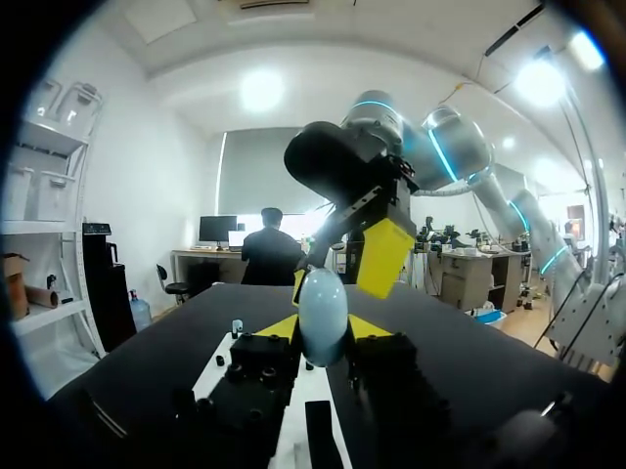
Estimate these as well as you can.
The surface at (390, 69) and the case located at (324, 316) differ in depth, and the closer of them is the case located at (324, 316).
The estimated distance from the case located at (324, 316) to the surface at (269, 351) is 1.4 inches.
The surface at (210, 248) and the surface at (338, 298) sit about 93.8 inches from each other.
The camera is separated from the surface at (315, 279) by 4.4 inches.
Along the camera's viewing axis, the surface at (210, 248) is 83.2 inches out.
